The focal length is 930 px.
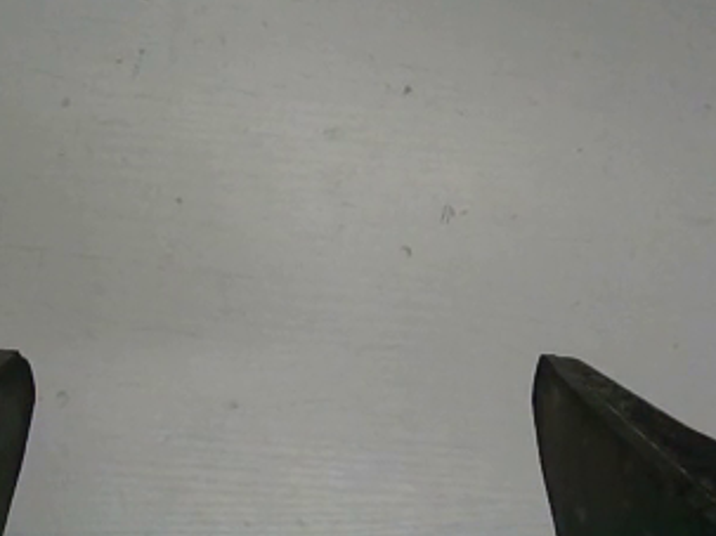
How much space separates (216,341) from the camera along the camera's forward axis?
0.304 metres

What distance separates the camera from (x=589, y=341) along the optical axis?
34.3 centimetres

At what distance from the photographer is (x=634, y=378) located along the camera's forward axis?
1.143 feet

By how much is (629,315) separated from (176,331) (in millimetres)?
166

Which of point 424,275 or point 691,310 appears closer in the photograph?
point 424,275

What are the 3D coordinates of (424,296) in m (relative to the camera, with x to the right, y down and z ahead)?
(0.023, 0.010, 0.325)

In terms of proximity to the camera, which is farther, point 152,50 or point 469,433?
point 469,433

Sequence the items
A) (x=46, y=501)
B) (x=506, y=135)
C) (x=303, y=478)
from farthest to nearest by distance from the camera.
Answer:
1. (x=506, y=135)
2. (x=303, y=478)
3. (x=46, y=501)

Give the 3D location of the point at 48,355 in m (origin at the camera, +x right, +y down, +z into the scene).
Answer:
(-0.098, 0.028, 0.288)

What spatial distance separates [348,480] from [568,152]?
0.142m

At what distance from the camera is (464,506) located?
12.92 inches

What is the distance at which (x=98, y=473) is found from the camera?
0.958ft

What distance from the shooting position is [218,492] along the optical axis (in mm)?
303

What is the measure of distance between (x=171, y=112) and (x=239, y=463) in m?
0.118

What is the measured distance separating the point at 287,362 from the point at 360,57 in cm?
10.7

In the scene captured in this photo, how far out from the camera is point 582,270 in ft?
1.123

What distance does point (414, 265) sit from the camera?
1.062 ft

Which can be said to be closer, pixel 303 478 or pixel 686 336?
pixel 303 478

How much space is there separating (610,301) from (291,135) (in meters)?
0.133

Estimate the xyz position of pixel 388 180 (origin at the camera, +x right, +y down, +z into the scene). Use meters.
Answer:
(0.010, -0.030, 0.321)

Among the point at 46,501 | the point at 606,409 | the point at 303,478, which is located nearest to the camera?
the point at 606,409

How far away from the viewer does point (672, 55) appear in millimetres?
354

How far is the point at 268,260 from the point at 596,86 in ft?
0.455
